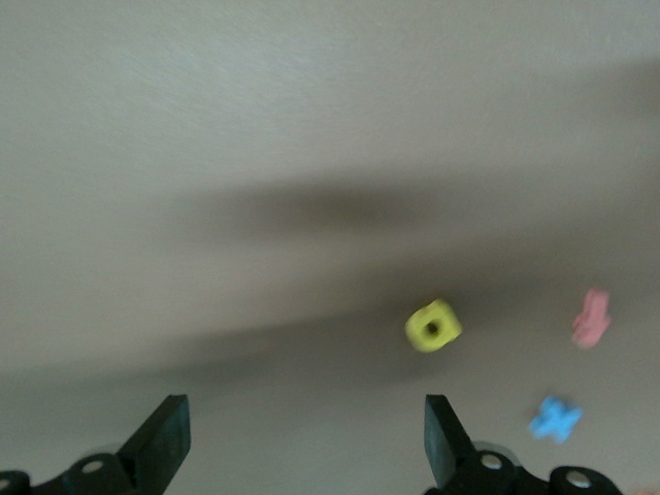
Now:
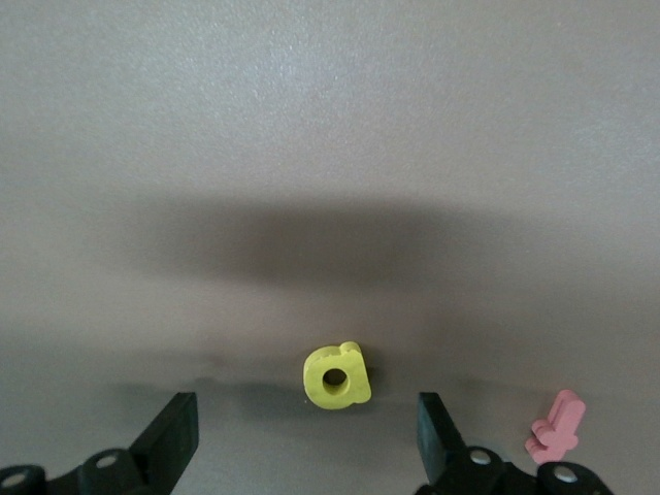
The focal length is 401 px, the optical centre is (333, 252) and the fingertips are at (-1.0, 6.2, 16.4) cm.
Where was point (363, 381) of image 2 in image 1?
[452, 323]
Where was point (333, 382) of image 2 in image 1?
[432, 330]
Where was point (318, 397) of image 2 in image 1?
[423, 344]
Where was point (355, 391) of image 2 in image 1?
[448, 332]
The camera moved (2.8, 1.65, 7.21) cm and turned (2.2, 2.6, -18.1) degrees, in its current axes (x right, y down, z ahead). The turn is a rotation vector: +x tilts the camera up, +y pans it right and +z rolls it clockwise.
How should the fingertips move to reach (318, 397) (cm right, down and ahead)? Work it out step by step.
Same point in image 1: (423, 344)
Lens distortion: small
Without the rotation = (423, 344) rotated by (-2.2, -2.6, 18.1) degrees = (370, 380)
Parallax in x = 370 - 318 = 52 px
Pixels from centre = 370 - 333 = 37 px
Depth = (focal length * move right - pixels from centre * move ahead) / parallax = (401 * 2.8 - 37 * 7.21) / 52 = (1122.8 - 266.77) / 52 = 856.03 / 52 = 16.5 cm
Right of the camera = (x - centre x) * depth / focal length = (318 - 333) * 16.5 / 401 = -0.6 cm
Down from the camera = (y - centre y) * depth / focal length = (397 - 252) * 16.5 / 401 = 6.0 cm
Offset = (right, down, depth) - fingertips = (-0.6, 6.0, 16.5) - (-1.0, 6.2, 16.4) = (0.4, -0.2, 0.1) cm
Between the fingers? yes
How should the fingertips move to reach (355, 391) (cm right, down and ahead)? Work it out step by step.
Same point in image 1: (448, 332)
Lens distortion: small
Without the rotation = (448, 332) rotated by (-2.2, -2.6, 18.1) degrees = (397, 376)
Parallax in x = 397 - 355 = 42 px
Pixels from centre = 397 - 333 = 64 px
Depth = (focal length * move right - pixels from centre * move ahead) / parallax = (401 * 2.8 - 64 * 7.21) / 42 = (1122.8 - 461.44) / 42 = 661.36 / 42 = 15.7 cm
Right of the camera = (x - centre x) * depth / focal length = (355 - 333) * 15.7 / 401 = 0.9 cm
Down from the camera = (y - centre y) * depth / focal length = (391 - 252) * 15.7 / 401 = 5.4 cm
Offset = (right, down, depth) - fingertips = (0.9, 5.4, 15.7) - (-1.0, 6.2, 16.4) = (1.9, -0.8, -0.7) cm
Between the fingers? yes
